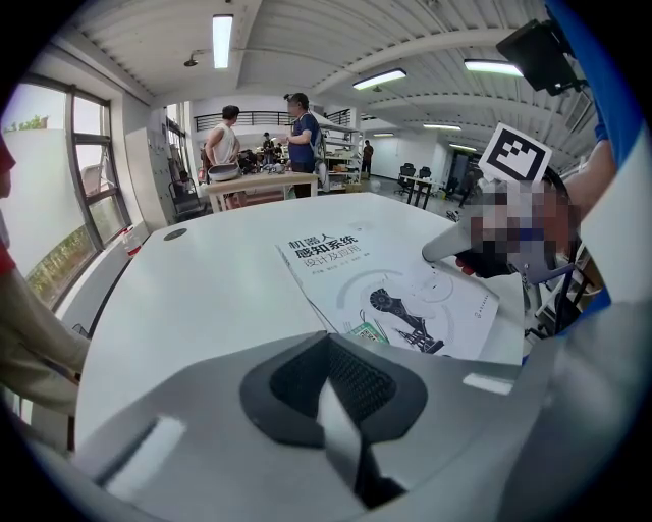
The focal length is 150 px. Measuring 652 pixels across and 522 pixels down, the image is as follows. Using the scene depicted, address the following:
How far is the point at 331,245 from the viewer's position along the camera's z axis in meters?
0.238

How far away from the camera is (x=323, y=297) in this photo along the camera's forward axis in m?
0.149

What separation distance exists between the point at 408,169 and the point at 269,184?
4960 mm

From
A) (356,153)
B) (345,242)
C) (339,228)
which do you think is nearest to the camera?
(345,242)

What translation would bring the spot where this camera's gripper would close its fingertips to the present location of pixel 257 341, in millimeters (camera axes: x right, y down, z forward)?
(-64, 15, 2)

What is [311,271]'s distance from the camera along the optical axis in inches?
7.17

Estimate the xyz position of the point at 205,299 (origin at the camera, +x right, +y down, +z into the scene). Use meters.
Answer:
(-0.131, 0.045, 0.141)

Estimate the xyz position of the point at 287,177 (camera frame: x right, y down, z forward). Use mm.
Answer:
(-328, -716, 1253)

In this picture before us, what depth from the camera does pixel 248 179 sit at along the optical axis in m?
1.188

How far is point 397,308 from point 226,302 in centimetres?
17.4

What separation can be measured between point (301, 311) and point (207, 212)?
3794 millimetres

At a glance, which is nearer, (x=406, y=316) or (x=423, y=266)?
(x=406, y=316)

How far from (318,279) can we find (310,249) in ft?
0.225

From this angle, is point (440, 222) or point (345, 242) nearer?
point (345, 242)

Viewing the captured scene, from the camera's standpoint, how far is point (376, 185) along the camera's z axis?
4717 millimetres

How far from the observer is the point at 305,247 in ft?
0.755

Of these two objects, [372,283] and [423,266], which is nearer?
[372,283]

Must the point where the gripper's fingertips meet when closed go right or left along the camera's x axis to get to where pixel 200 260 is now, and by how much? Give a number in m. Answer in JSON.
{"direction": "left", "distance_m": 0.199}

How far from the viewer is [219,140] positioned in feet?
4.579

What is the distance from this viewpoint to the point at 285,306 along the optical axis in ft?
0.472

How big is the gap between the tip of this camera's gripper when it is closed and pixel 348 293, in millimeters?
49

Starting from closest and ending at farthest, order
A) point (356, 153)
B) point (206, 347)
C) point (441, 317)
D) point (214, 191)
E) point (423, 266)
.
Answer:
point (206, 347) < point (441, 317) < point (423, 266) < point (214, 191) < point (356, 153)

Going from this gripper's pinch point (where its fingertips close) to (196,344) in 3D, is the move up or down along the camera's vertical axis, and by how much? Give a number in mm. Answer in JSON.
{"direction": "down", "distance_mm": 22}

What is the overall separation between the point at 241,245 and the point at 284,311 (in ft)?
0.515

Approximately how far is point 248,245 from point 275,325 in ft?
0.529

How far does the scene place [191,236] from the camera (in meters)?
0.263

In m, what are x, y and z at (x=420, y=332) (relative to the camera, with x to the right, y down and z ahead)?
(0.083, 0.065, 0.113)
